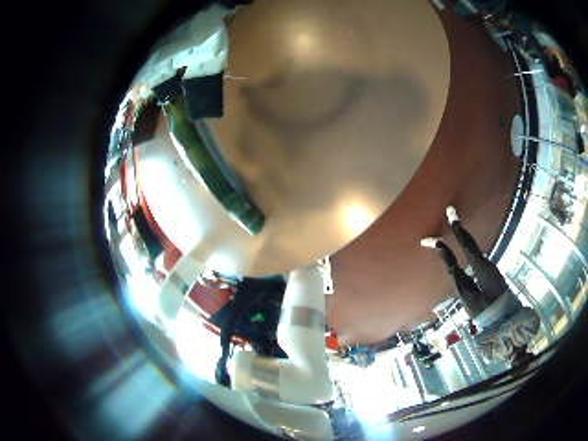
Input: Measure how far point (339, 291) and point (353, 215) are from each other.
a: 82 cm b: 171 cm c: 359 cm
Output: b
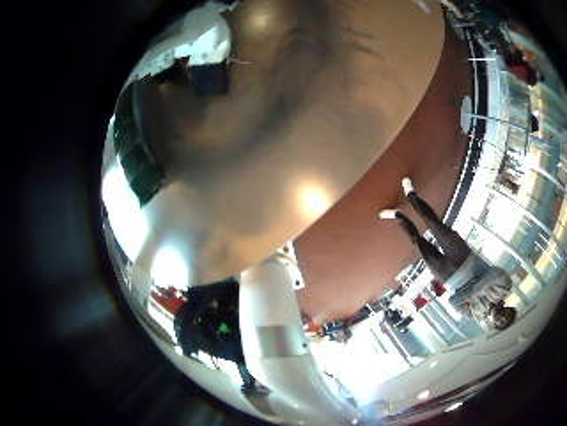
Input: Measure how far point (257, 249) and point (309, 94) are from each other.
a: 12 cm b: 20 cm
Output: a
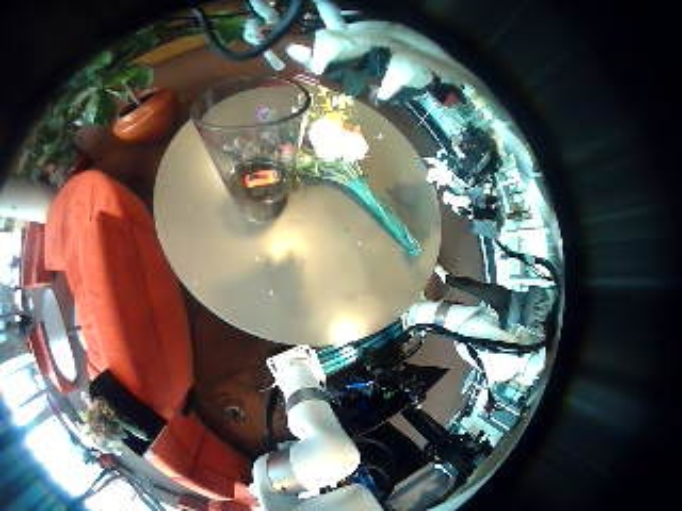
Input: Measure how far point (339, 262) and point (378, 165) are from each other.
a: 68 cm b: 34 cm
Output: b
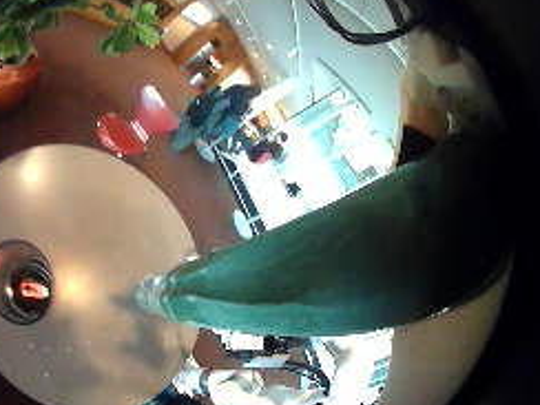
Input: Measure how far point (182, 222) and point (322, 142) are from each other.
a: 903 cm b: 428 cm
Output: b
